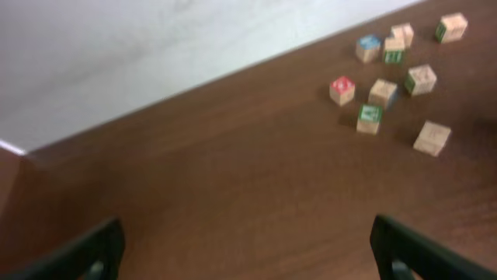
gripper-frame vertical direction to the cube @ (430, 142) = Down
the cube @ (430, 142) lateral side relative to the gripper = Right
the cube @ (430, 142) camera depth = 13.3 inches
